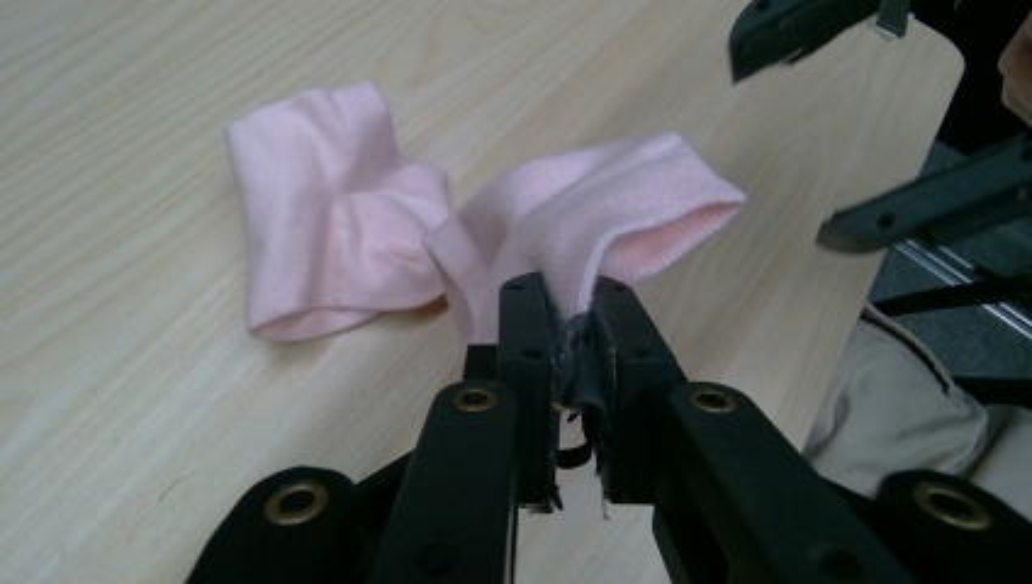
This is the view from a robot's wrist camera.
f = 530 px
breadth of the pink cloth at x=346, y=203: 8 centimetres
